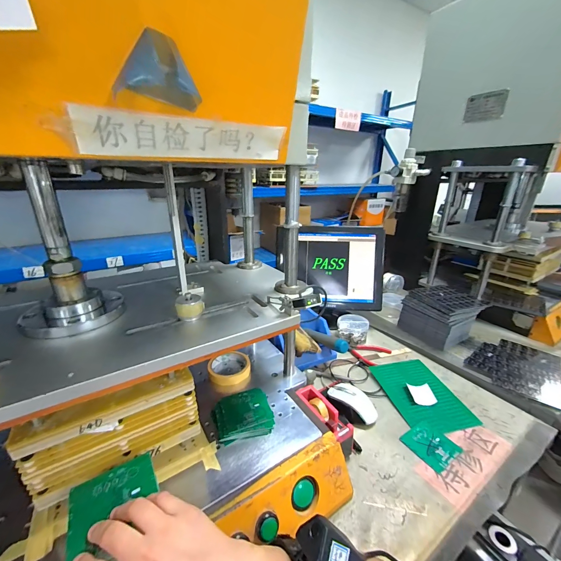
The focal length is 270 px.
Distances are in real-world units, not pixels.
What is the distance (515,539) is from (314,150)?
1.86 metres

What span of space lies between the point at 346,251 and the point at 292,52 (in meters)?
0.67

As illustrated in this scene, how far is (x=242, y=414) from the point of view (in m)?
0.49

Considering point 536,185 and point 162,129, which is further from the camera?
point 536,185

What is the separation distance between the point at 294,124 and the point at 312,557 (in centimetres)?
47.1

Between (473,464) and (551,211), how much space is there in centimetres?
144.7

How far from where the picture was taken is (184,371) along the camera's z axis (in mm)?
394

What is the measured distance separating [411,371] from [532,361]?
1.279 feet

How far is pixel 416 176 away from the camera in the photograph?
1074 millimetres

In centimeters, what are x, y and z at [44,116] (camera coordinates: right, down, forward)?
(-19.4, -13.5, 22.4)

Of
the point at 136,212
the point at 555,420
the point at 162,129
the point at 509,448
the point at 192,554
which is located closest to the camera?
the point at 192,554

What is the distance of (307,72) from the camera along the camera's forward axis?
34.2 cm

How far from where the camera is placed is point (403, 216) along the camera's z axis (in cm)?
117.0

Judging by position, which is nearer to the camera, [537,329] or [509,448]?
[509,448]

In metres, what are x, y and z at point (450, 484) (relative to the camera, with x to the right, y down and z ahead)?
(0.289, 0.348, 0.463)

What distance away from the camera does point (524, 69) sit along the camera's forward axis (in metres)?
0.77

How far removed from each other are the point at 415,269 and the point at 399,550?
97.6cm

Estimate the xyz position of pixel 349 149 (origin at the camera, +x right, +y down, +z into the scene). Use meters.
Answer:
(0.614, -1.173, 2.436)

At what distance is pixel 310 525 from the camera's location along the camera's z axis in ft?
0.82

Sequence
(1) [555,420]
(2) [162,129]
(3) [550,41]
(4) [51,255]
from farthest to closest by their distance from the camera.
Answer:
(3) [550,41] > (1) [555,420] > (4) [51,255] > (2) [162,129]

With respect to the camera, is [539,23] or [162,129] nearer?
[162,129]

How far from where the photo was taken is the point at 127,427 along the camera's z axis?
357mm

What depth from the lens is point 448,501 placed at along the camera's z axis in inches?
17.16
